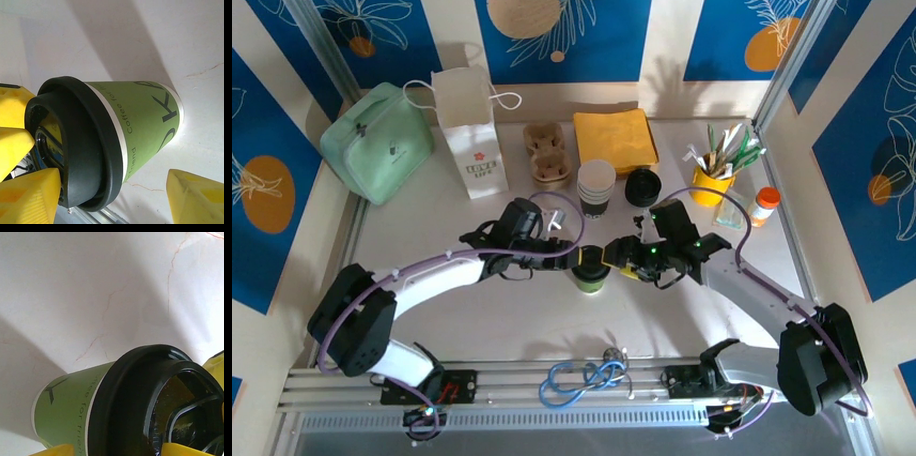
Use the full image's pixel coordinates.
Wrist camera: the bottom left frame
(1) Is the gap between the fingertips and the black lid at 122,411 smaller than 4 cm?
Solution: yes
